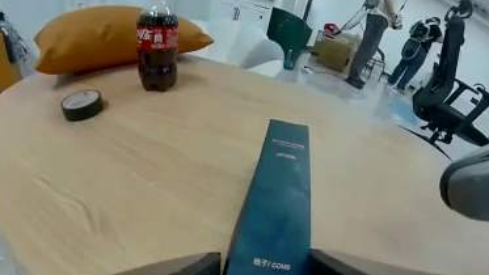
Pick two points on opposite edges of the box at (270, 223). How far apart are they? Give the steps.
True size ≈ 4.0 cm
Edges: (237, 222), (310, 226)
Size in pixels = √((310 - 237)² + (226 - 222)²) = 73 px
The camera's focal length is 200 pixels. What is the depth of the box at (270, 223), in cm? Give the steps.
Depth = focal length × true size / size in pixels = 200 × 4.0 / 73 = 11.0 cm
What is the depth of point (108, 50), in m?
0.28
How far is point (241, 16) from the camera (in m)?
1.64
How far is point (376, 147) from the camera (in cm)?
30.1
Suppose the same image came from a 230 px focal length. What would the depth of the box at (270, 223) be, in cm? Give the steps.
Depth = focal length × true size / size in pixels = 230 × 4.0 / 73 = 12.6 cm
